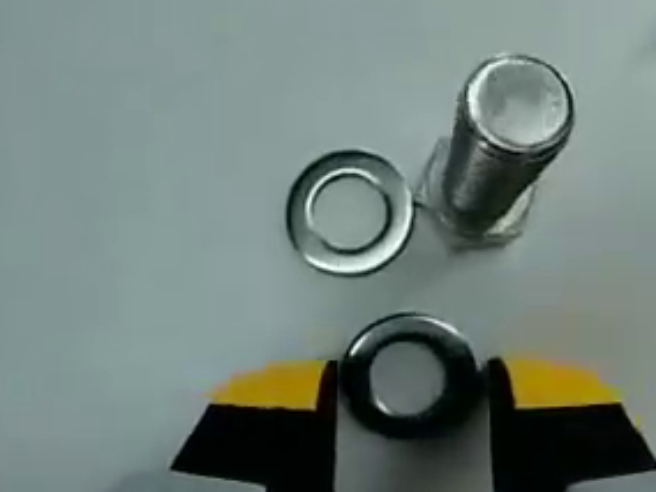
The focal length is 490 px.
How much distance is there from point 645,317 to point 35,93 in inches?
9.21

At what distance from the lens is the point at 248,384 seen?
0.102 m

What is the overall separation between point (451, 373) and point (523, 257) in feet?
0.126

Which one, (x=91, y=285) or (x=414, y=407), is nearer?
(x=414, y=407)

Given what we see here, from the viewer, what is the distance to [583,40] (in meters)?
0.134

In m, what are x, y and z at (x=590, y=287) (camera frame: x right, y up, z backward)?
(0.074, -0.015, -0.126)

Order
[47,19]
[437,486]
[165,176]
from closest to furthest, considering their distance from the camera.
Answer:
[437,486] < [165,176] < [47,19]

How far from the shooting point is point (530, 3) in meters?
0.139

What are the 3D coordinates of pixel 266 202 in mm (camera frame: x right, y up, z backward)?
(-18, 13, -146)

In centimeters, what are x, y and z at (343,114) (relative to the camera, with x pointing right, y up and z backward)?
(0.4, 4.0, -14.5)

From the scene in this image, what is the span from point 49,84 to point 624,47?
21.8 cm

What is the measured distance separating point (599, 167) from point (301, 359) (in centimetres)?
10.4

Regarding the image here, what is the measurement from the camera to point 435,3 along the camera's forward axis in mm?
144

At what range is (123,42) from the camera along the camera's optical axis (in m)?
0.164

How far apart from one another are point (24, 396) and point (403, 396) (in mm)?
139

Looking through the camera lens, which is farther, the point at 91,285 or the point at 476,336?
the point at 91,285

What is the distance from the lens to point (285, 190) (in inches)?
5.72

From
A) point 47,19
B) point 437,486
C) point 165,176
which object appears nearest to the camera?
point 437,486

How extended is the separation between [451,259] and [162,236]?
0.089 meters

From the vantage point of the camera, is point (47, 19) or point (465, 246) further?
point (47, 19)

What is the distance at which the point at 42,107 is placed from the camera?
168 mm

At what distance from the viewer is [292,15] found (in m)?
0.153

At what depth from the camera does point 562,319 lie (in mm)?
127
